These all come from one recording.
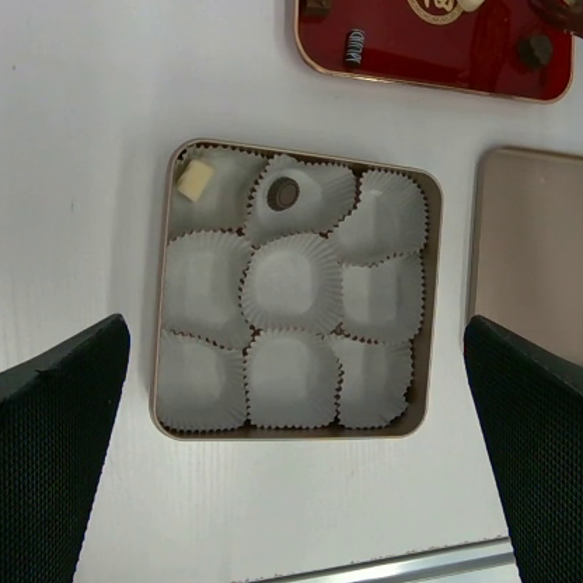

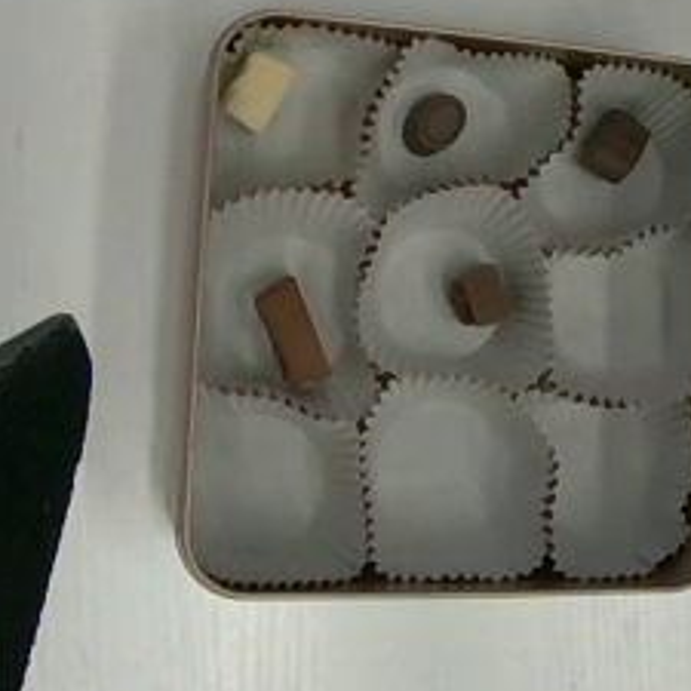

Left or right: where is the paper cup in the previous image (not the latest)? Left
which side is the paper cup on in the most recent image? Right
